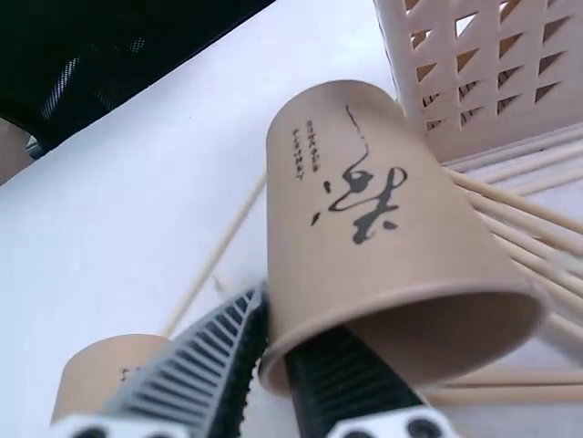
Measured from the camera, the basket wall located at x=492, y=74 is 17 cm away.
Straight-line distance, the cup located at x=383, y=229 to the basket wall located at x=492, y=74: 12 cm.
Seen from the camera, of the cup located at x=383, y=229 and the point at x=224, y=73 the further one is the point at x=224, y=73.
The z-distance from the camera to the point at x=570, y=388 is 14 cm.
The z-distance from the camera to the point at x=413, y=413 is 8 cm.
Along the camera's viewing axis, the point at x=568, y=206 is 17 cm out.
